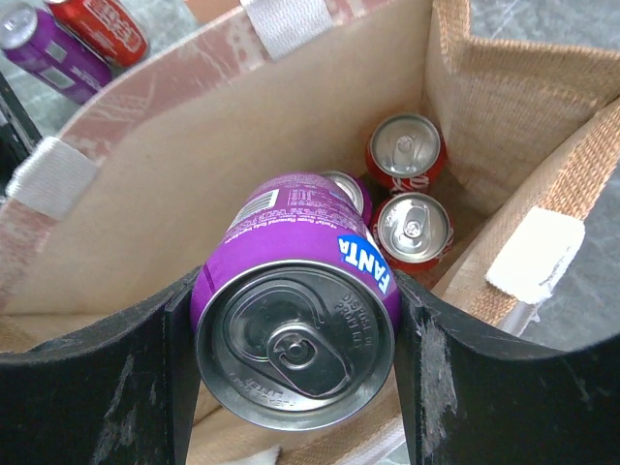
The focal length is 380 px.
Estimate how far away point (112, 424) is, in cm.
6.9
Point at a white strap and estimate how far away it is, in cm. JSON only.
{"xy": [50, 181], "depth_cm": 20.2}
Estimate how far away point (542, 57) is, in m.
0.156
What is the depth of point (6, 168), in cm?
48.4
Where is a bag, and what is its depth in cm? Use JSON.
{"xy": [216, 116], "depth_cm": 23.5}
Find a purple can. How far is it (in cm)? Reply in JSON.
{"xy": [33, 41], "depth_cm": 38.6}
